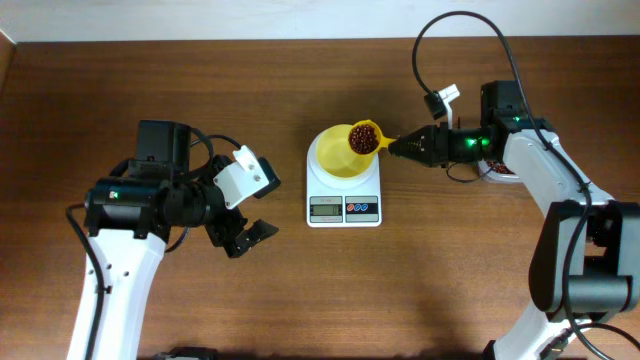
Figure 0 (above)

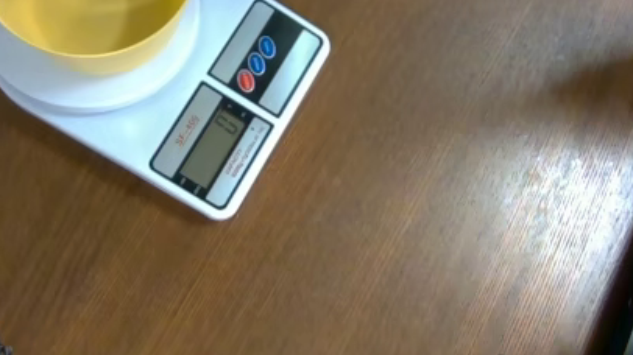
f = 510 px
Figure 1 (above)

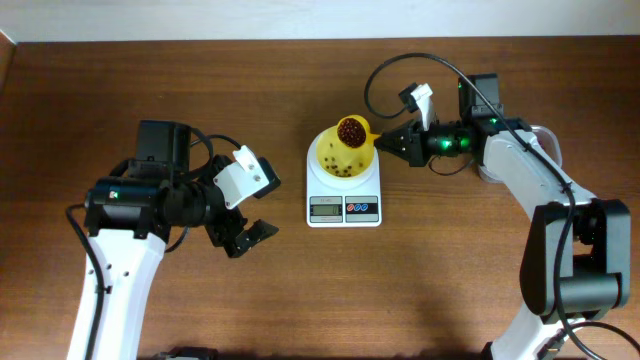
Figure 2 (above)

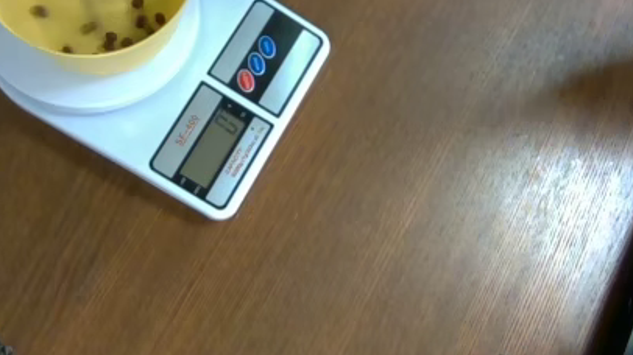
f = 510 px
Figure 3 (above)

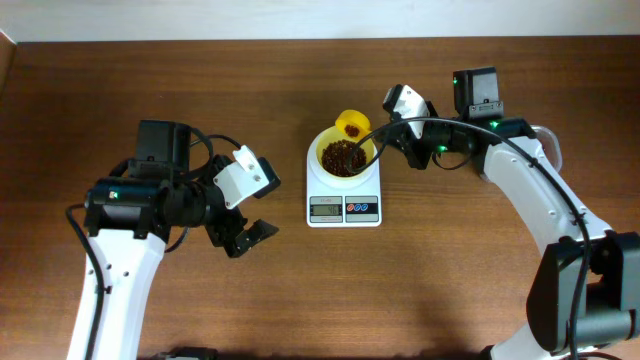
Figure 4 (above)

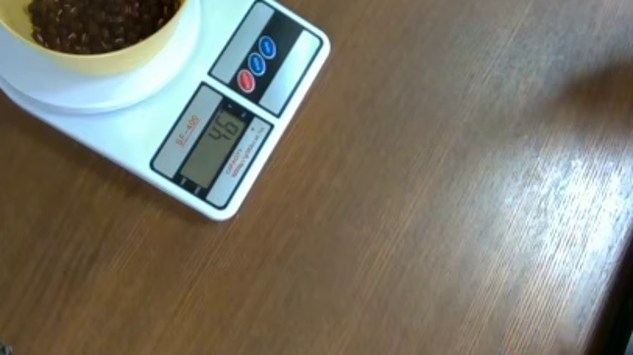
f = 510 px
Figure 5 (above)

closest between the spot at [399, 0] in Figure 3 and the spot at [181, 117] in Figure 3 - The spot at [181, 117] in Figure 3.
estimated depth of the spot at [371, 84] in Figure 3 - 377 mm.
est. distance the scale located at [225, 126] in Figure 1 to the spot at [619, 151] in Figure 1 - 291 mm.
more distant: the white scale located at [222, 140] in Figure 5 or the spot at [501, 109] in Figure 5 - The spot at [501, 109] in Figure 5.
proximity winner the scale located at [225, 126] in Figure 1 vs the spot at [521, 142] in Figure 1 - The scale located at [225, 126] in Figure 1.
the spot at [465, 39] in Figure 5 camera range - 402 mm.
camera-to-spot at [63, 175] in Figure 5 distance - 318 mm.
